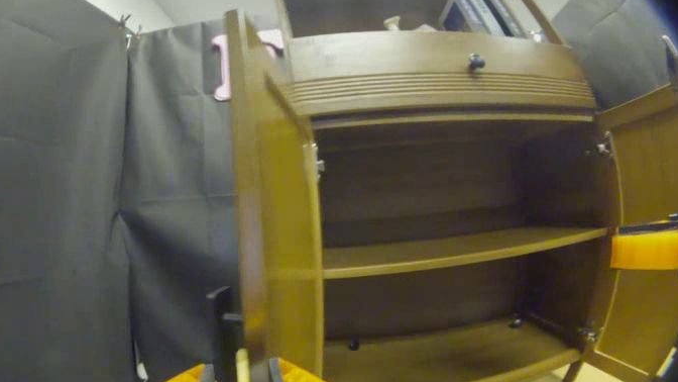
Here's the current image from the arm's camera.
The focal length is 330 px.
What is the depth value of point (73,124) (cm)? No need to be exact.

73

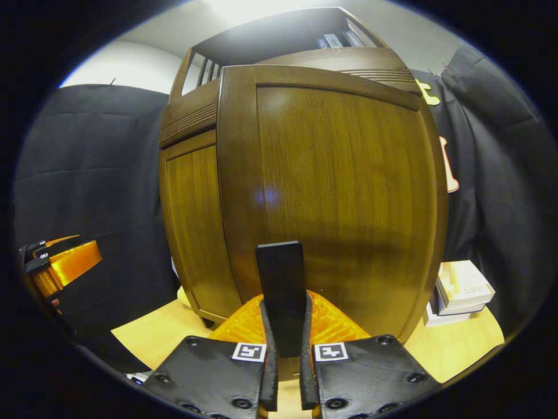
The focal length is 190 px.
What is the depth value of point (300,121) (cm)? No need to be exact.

17

